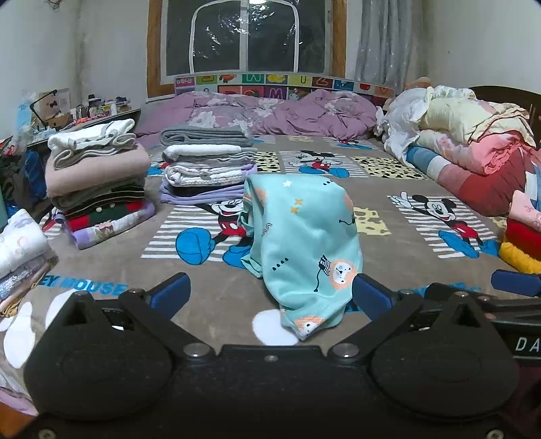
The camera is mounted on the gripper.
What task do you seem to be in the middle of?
Folding and stacking laundry on a bed

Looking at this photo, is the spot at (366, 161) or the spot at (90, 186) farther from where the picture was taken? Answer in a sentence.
Given the spot at (366, 161) and the spot at (90, 186), the farther one from the lens is the spot at (366, 161).

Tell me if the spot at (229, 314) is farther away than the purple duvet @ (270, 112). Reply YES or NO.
NO

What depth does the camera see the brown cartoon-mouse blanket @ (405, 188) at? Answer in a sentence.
From the lens, the brown cartoon-mouse blanket @ (405, 188) is about 0.787 meters away.

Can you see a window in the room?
Yes, there is a window at the back of the room.

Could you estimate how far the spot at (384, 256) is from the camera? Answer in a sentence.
The estimated depth of the spot at (384, 256) from the camera is 0.457 meters.

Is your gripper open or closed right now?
My gripper is open.

